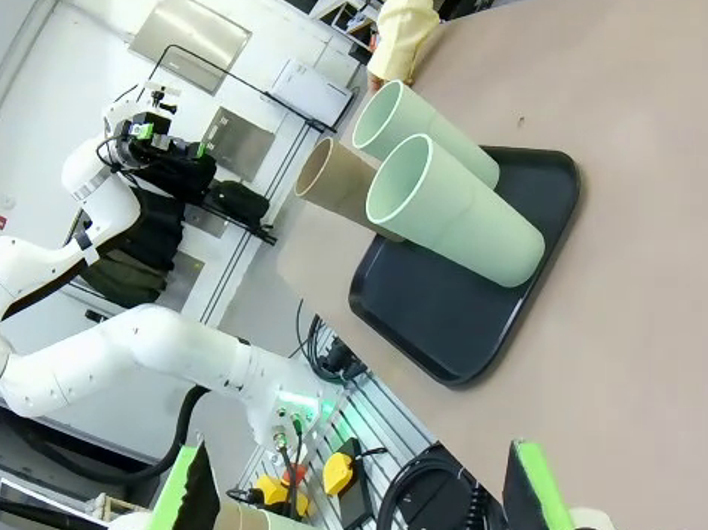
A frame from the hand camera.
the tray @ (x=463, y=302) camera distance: 1.9 ft
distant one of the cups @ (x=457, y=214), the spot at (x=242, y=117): the spot at (x=242, y=117)
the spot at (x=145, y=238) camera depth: 12.4 ft
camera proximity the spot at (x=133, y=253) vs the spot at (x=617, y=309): the spot at (x=617, y=309)
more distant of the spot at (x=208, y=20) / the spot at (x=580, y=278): the spot at (x=208, y=20)
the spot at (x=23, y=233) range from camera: 12.2 ft
